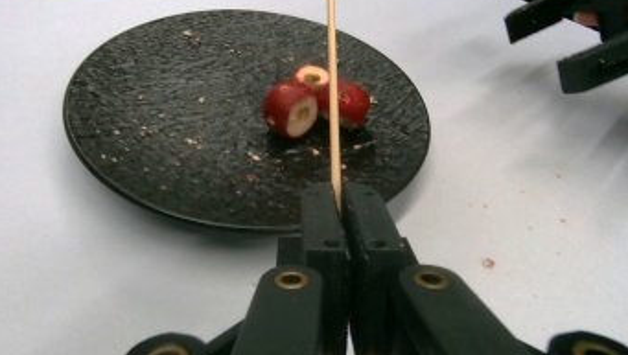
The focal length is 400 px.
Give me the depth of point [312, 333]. The camera is 5.7 centimetres from point [312, 333].
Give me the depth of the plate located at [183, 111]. The camera is 23.3 centimetres from the plate located at [183, 111].
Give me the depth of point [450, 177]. The camera is 24.8 centimetres from point [450, 177].
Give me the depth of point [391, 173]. The camera is 21.3 centimetres from point [391, 173].
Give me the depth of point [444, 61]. The camera is 35.1 centimetres from point [444, 61].
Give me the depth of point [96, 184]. The camera is 20.0 centimetres from point [96, 184].
